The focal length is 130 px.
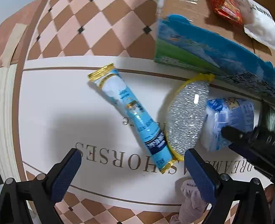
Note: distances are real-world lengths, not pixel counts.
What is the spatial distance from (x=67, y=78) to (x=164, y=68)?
0.152m

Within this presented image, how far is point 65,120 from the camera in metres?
0.187

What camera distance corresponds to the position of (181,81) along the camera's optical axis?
17.3 centimetres

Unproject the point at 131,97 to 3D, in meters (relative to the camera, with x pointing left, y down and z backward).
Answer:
(0.008, -0.019, -0.162)

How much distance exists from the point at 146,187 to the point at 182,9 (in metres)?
0.298

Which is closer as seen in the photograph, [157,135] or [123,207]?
[157,135]

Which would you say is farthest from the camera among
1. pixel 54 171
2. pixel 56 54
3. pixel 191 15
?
pixel 56 54

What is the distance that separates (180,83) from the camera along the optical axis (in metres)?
0.173

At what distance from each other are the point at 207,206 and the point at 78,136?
279 millimetres

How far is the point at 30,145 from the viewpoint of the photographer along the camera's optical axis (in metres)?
0.197

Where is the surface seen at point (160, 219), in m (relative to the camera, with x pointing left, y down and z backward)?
(-0.048, 0.209, -0.187)

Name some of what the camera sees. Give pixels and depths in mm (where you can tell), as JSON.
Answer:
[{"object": "long light-blue packet", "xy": [131, 116], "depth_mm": 159}, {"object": "cardboard box", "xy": [212, 52]}, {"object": "white mat", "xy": [63, 103], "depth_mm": 186}]

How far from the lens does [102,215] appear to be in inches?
7.63

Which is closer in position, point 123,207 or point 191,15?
point 191,15

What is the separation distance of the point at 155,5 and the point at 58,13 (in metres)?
0.201

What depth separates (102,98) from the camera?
0.594 feet

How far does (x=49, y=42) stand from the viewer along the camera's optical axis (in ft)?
0.597

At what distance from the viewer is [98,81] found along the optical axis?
0.540 feet
